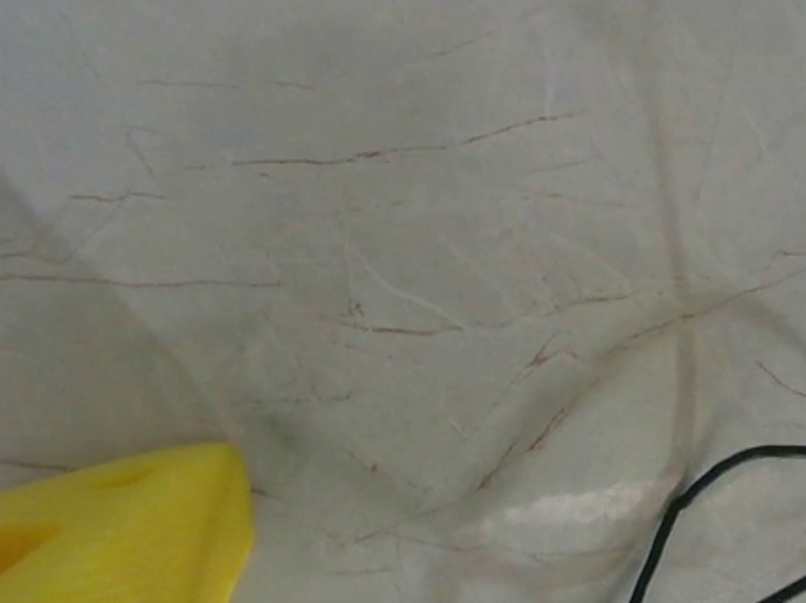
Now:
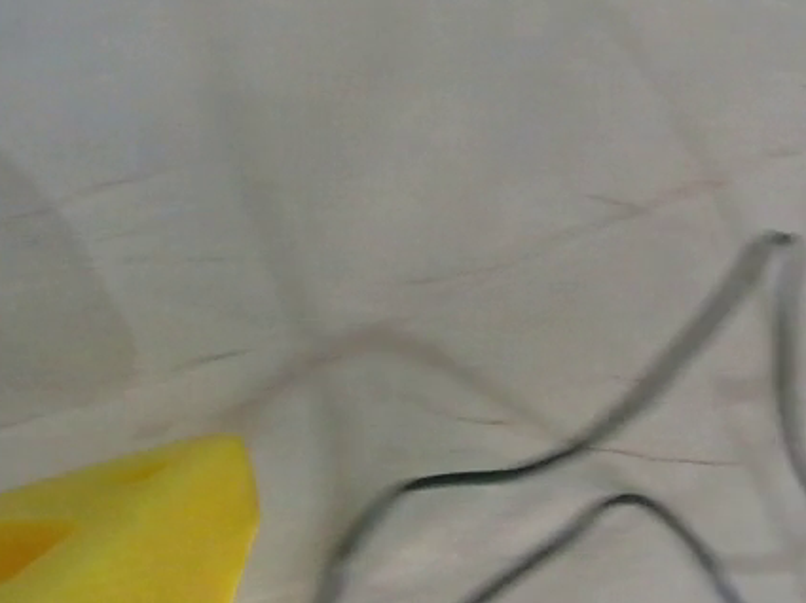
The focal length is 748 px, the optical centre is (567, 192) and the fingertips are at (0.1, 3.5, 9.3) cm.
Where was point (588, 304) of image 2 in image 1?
out of view
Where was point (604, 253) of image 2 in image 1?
out of view
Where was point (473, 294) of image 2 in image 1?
out of view
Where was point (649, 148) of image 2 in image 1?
out of view
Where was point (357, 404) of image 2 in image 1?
[708, 364]
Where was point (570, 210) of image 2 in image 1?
out of view
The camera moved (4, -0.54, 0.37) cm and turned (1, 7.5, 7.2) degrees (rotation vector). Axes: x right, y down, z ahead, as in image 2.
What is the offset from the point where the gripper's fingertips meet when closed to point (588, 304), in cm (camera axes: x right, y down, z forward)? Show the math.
Same point in image 1: out of view, so can't triangulate
Depth by eye ~ 12.2 cm
Right of the camera = (x - centre x) * depth / focal length = (588 - 567) * 12.2 / 748 = 0.3 cm
Down from the camera = (y - centre y) * depth / focal length = (304 - 192) * 12.2 / 748 = 1.8 cm
From the fingertips = (right, down, depth) - fingertips = (0.3, 1.8, 12.2) - (0.1, 3.5, 9.3) = (0.2, -1.7, 2.9) cm
If I closed now, would that point be between the fingertips? no
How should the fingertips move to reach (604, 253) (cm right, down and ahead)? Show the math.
Same point in image 1: out of view, so can't triangulate
Depth by eye ~ 12.2 cm
Right of the camera = (x - centre x) * depth / focal length = (604 - 567) * 12.2 / 748 = 0.6 cm
Down from the camera = (y - centre y) * depth / focal length = (253 - 192) * 12.2 / 748 = 1.0 cm
From the fingertips = (right, down, depth) - fingertips = (0.6, 1.0, 12.2) - (0.1, 3.5, 9.3) = (0.5, -2.5, 2.9) cm
If I closed now, would that point be between the fingertips? no
